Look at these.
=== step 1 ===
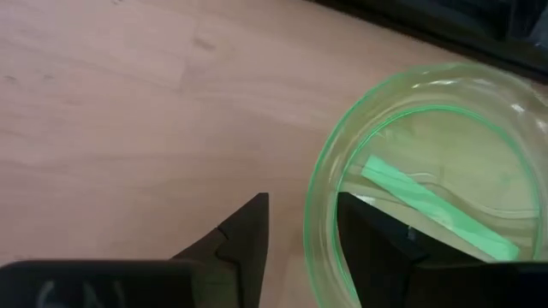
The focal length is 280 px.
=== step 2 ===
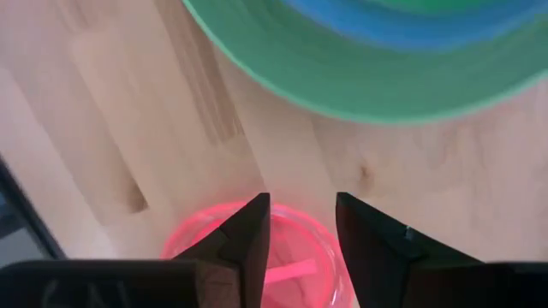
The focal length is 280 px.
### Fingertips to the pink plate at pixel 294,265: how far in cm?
~14.1 cm

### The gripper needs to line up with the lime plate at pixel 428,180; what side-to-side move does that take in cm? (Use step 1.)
right by 6.3 cm

